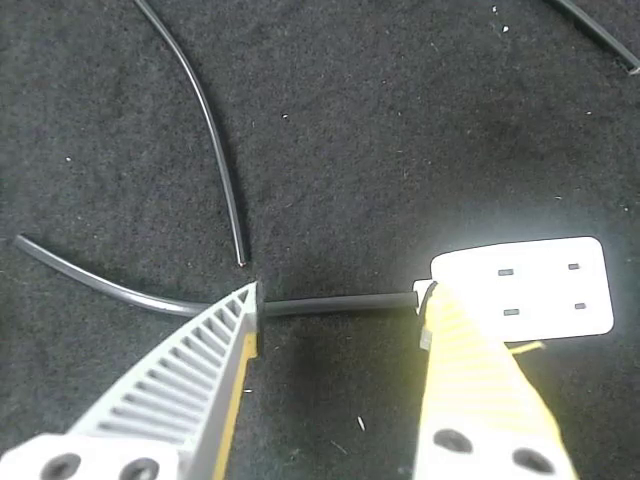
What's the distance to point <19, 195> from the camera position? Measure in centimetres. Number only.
14.6

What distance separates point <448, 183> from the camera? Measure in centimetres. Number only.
15.9

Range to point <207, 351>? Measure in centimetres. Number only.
9.6

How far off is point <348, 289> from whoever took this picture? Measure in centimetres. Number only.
14.9

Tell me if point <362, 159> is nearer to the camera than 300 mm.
Yep

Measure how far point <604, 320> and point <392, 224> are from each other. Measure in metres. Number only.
0.068

